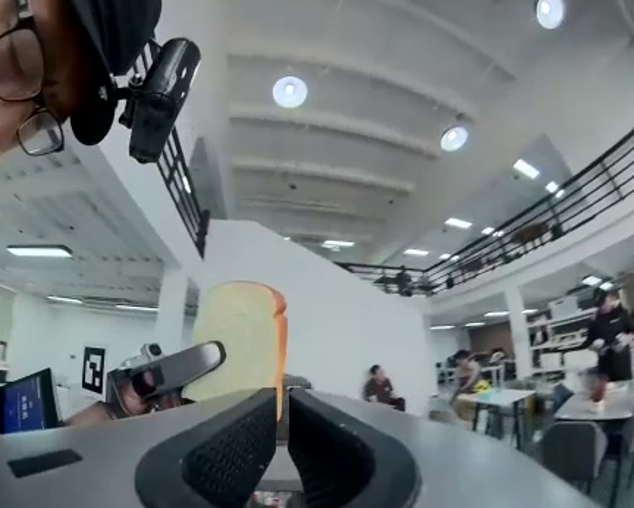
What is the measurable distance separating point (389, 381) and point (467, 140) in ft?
19.471

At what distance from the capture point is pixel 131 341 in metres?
4.233

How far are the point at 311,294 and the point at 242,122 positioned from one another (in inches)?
169.44

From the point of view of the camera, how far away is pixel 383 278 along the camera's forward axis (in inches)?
259.36

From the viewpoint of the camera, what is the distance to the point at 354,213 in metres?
7.797

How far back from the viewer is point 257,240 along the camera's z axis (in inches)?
148.33

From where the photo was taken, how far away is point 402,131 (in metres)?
5.354

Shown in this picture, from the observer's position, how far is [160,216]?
169.7cm

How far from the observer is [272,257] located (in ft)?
12.152

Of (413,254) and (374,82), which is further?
(413,254)

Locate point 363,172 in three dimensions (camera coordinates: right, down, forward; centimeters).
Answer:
(140.6, -243.1, 659.6)

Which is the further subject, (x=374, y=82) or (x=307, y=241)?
(x=307, y=241)

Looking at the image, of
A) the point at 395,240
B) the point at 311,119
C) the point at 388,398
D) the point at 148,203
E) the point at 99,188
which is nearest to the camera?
the point at 99,188

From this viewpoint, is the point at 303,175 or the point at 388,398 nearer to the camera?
the point at 388,398

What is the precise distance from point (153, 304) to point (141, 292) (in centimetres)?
39.4

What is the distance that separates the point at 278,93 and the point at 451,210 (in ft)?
17.537

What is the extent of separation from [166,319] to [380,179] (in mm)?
6628

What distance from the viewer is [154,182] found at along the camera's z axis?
5.013 ft

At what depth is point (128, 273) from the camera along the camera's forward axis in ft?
8.117

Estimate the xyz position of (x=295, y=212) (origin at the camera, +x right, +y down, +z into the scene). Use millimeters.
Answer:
(-719, -1466, 7711)

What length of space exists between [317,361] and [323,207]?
5.348 m

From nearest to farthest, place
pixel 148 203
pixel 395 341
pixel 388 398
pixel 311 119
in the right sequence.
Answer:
pixel 148 203
pixel 388 398
pixel 395 341
pixel 311 119

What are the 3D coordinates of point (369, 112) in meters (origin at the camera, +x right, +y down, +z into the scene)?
(1.289, -3.309, 4.872)
